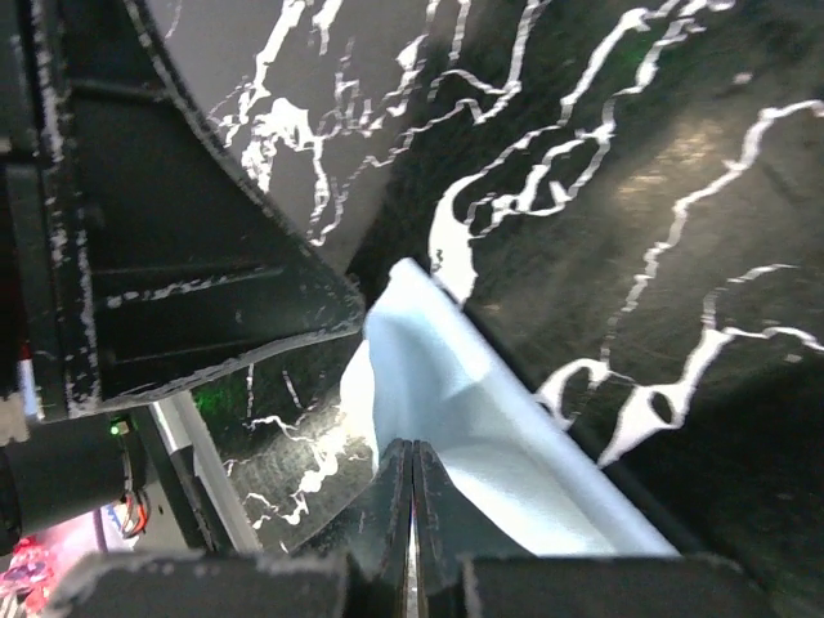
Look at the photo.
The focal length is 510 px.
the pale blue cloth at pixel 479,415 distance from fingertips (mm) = 45
